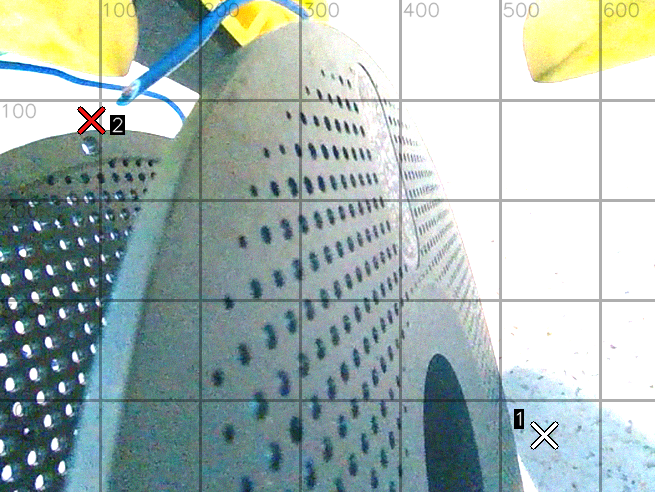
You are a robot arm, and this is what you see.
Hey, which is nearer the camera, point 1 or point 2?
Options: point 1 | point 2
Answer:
point 1
